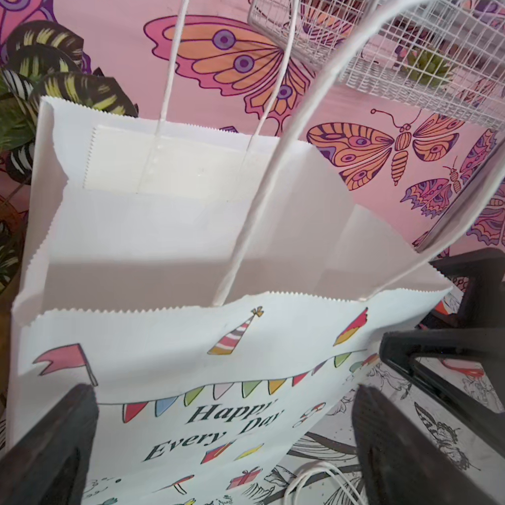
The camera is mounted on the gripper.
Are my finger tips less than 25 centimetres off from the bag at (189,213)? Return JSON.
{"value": true}
